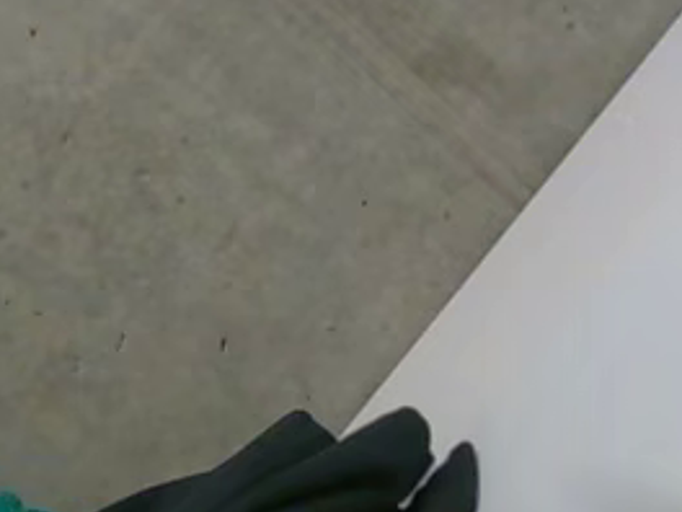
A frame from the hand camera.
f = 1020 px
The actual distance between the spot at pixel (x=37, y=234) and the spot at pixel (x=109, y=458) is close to 151 millimetres.
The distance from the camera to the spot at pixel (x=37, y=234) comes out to 631 millimetres.
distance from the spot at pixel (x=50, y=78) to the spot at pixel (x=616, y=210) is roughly 350 millimetres
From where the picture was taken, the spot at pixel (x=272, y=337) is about 667 millimetres away.
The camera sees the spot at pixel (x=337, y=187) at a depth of 673 millimetres.
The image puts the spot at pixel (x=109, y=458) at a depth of 647 millimetres.
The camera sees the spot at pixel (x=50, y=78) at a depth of 629 millimetres.
